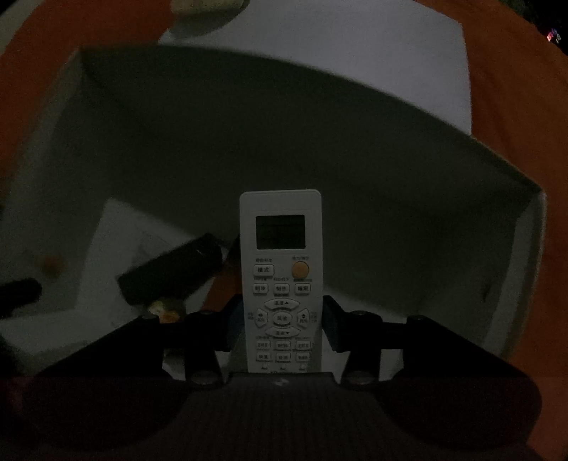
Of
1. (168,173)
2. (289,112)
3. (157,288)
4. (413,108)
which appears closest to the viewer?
(413,108)

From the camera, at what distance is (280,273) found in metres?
0.123

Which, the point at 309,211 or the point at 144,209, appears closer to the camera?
the point at 309,211

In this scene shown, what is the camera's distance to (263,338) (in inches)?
4.98

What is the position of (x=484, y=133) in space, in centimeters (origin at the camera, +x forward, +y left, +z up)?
(22.7, -23.0, 13.0)

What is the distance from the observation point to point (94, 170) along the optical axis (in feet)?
0.665

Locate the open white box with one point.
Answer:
(533, 248)

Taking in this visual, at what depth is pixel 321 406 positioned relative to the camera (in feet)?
0.156

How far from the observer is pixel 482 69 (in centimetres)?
24.1

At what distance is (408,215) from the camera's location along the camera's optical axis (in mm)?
216

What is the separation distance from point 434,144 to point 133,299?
23.5cm

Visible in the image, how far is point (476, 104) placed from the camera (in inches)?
9.14

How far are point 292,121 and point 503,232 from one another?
0.161 meters

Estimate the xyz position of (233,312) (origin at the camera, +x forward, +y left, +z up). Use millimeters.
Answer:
(109, 24, -29)

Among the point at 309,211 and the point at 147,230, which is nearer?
the point at 309,211

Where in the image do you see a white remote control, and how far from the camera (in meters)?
(280,248), 0.122 meters

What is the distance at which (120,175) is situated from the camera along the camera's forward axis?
22.9 centimetres

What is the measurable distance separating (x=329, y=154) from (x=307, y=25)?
16.8cm

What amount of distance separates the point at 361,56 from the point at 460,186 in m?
0.159
